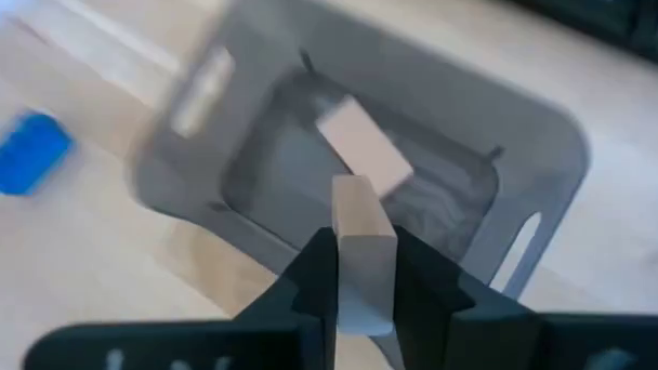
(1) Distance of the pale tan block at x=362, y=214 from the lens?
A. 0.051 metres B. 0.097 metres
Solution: B
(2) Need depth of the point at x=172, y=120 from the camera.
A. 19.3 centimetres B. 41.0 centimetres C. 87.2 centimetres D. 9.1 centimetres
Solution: A
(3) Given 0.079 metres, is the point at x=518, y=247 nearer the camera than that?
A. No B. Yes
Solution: A
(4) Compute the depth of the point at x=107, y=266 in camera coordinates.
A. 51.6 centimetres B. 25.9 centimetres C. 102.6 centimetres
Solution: B
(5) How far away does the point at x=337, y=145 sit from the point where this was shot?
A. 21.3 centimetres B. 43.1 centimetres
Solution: A
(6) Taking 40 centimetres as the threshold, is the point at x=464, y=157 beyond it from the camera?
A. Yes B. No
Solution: B
